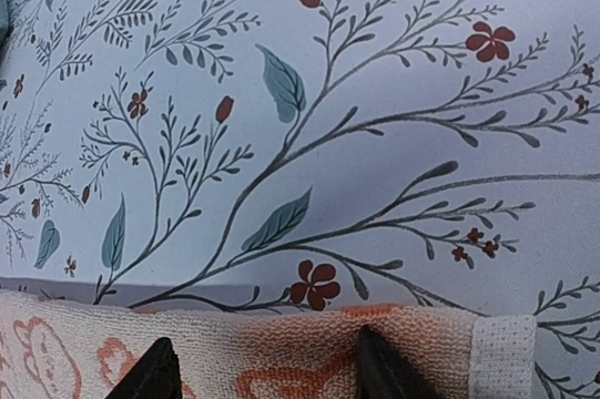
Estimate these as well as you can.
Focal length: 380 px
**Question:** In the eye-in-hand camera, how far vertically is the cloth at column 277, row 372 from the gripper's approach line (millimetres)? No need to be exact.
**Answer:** 13 down

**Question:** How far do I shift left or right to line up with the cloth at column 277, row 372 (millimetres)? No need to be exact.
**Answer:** 3 to the right

